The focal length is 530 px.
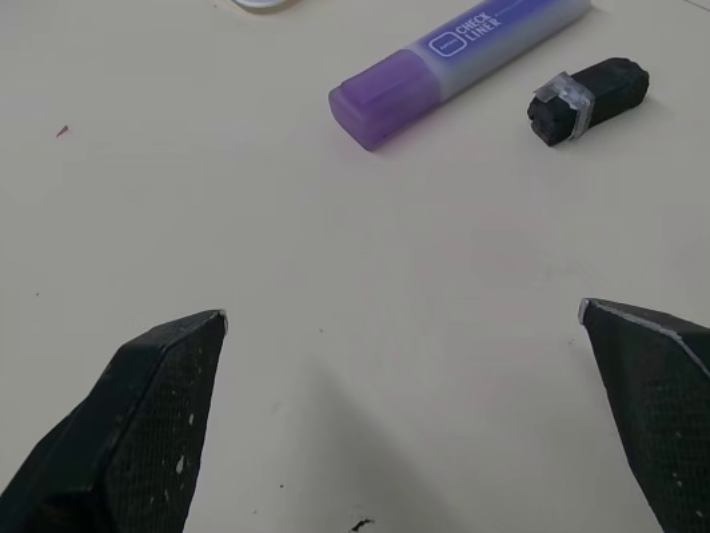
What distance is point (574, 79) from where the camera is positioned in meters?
0.180

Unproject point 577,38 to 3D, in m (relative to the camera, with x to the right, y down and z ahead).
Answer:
(0.090, -0.093, 0.212)

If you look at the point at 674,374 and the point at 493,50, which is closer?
the point at 674,374

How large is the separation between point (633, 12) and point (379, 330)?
175 mm

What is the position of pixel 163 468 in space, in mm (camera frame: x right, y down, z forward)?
(-26, 27, 70)

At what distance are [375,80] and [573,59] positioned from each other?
0.082 meters

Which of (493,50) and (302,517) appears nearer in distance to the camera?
(302,517)

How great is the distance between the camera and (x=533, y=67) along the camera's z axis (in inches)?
8.13

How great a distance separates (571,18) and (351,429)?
7.12 inches

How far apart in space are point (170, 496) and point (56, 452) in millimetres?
19

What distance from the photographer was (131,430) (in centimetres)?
6.2

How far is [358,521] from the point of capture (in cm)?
12.6

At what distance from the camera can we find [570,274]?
0.155m

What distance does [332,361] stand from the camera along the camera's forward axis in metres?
0.149

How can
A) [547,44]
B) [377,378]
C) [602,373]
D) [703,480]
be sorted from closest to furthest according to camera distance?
[703,480], [602,373], [377,378], [547,44]

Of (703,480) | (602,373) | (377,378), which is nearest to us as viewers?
(703,480)

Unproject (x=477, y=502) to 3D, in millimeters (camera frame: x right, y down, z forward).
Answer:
(29, 55, 122)

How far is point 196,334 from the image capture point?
0.086 meters

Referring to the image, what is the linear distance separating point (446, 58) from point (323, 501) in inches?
6.02

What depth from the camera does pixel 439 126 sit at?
0.197 metres

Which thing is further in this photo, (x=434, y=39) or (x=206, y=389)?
(x=434, y=39)

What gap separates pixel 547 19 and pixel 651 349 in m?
0.166

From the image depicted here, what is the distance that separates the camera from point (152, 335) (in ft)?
0.267
